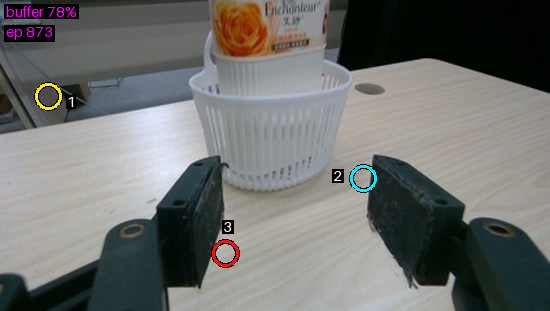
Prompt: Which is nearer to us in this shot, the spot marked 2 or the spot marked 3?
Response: the spot marked 3

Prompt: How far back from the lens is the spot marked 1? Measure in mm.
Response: roughly 1504 mm

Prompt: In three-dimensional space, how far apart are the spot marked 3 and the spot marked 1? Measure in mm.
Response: roughly 1793 mm

